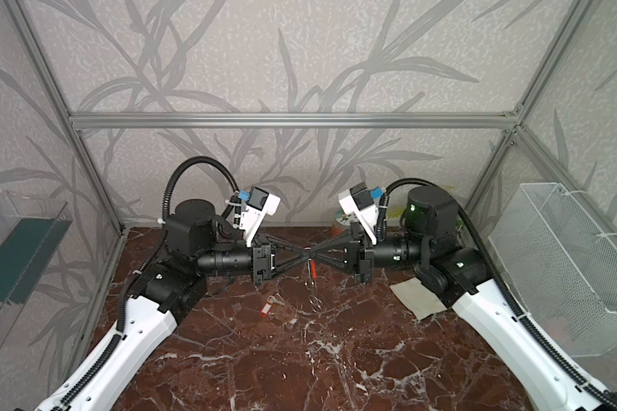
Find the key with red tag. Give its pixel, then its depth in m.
(271, 300), 1.050 m
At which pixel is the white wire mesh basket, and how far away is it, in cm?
(589, 296), 63.1 cm
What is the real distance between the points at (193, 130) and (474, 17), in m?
0.735
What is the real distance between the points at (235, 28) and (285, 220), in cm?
61.2
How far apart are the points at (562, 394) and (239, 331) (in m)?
0.712
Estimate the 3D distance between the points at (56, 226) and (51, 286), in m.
0.272
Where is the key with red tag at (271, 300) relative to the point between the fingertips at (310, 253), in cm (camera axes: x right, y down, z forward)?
-7.1, 13.4, 43.7
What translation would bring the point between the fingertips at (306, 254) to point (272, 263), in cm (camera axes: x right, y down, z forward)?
-5.8, 1.6, -2.4
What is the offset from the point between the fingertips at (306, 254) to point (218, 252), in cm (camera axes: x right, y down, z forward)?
-14.0, -0.2, -4.9
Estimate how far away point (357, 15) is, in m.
0.807
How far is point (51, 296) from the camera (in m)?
0.930
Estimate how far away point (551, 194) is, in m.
0.837
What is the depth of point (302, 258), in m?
0.599
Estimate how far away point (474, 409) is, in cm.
85.0
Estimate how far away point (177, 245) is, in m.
0.511
